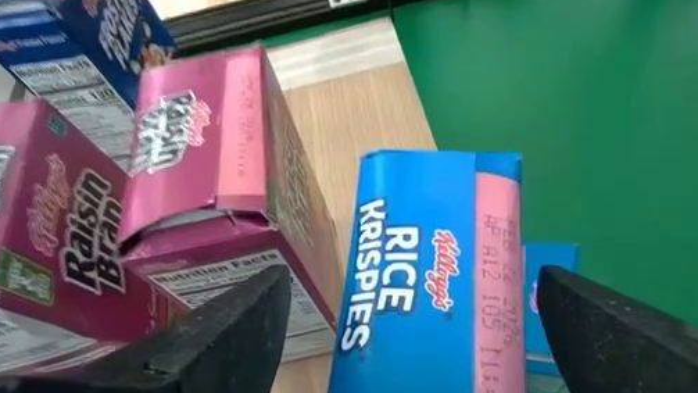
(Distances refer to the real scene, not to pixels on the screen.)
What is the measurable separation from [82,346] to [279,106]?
0.330ft

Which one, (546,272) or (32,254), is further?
(32,254)

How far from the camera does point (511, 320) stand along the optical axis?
8.6 cm

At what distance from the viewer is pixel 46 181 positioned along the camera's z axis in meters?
0.145

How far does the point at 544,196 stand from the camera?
390mm

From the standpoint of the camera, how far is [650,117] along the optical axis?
1.359 feet

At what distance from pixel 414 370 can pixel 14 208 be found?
0.119 metres

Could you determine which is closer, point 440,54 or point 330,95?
point 330,95

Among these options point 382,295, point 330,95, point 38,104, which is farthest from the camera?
point 330,95

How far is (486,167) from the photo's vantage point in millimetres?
101

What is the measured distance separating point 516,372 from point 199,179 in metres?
0.085

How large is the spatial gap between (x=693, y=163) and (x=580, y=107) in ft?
0.361

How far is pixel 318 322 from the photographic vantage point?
171 millimetres

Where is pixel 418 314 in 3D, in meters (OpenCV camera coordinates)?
(0.013, 0.023, 0.085)

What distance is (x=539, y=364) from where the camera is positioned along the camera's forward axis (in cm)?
20.8

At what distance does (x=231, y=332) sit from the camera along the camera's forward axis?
0.242 ft

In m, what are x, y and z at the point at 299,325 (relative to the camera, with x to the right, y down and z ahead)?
(-0.019, 0.049, 0.170)

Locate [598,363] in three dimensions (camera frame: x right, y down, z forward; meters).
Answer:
(0.046, 0.031, 0.079)

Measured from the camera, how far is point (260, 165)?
120mm

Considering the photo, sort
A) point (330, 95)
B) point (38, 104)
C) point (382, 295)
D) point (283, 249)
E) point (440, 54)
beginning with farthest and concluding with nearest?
point (440, 54) > point (330, 95) > point (38, 104) > point (283, 249) > point (382, 295)

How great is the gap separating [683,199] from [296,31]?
45.8 centimetres

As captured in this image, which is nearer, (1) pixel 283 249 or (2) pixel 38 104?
(1) pixel 283 249

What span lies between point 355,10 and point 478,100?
209 mm
